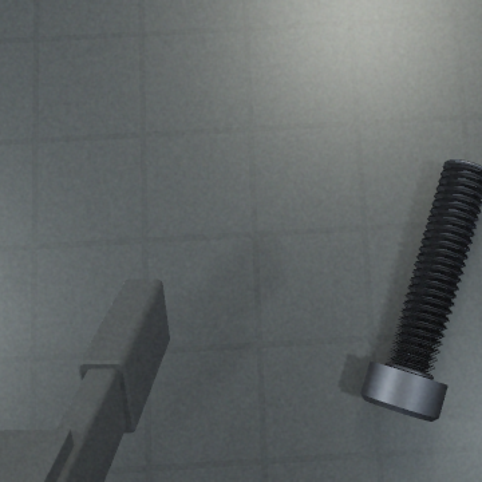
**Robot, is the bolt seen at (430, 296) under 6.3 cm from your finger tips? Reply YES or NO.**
NO.

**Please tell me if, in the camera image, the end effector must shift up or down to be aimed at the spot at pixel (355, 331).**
down

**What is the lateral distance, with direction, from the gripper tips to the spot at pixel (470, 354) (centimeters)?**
5.4 right

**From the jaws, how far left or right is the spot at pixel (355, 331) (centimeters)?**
0.8 right

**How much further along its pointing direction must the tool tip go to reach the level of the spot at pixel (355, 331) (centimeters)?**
11.6

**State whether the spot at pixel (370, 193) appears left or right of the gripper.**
right

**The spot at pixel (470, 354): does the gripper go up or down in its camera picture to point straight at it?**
down

